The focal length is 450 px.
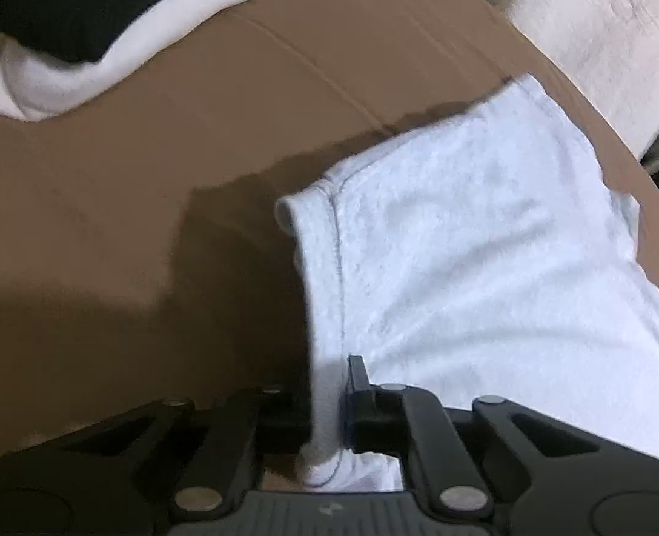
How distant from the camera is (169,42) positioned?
0.619 ft

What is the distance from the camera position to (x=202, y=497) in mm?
60

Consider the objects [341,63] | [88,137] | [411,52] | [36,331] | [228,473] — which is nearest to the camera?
[228,473]

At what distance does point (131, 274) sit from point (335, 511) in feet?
0.385

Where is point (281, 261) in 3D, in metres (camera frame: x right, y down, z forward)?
(-0.020, -0.003, 0.182)

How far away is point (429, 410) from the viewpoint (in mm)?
93

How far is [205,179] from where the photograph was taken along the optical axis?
180 millimetres

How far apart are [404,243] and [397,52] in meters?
0.180

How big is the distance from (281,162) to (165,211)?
0.063m

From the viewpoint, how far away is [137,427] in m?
0.082

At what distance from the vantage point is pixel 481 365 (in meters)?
0.194

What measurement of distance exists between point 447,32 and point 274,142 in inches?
10.79

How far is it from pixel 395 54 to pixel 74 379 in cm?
29.3

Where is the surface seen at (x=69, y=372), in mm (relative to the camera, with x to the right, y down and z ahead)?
(-84, 34, 125)

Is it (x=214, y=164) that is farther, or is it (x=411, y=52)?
(x=411, y=52)

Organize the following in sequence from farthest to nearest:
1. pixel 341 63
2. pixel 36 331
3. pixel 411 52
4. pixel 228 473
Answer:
pixel 411 52
pixel 341 63
pixel 36 331
pixel 228 473

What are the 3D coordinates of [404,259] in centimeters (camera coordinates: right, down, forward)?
(3.4, -0.4, 20.1)

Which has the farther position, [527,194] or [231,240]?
[527,194]

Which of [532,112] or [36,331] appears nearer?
[36,331]

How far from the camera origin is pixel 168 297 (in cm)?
15.2

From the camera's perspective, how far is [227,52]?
0.718 feet

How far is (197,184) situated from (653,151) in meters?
1.195

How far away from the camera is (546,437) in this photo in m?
0.078
